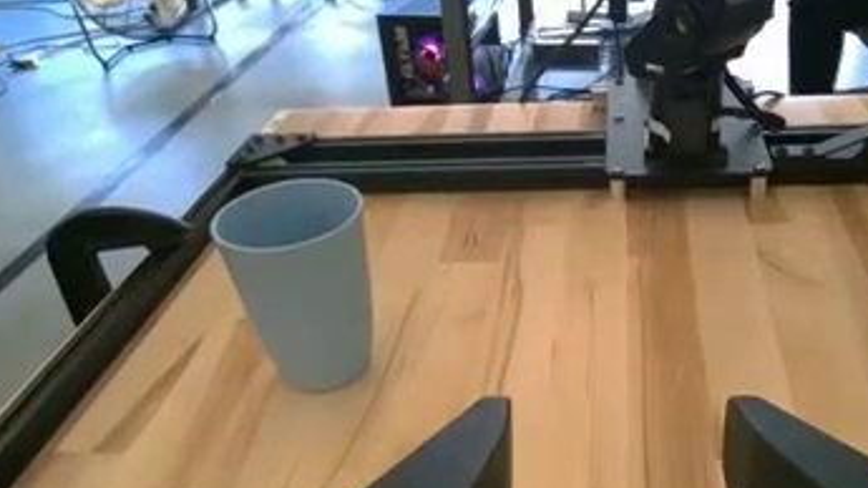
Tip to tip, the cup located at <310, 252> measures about 12.0 centimetres.
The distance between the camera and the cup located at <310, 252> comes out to 41.4 centimetres.
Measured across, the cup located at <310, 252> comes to 6.8 centimetres.
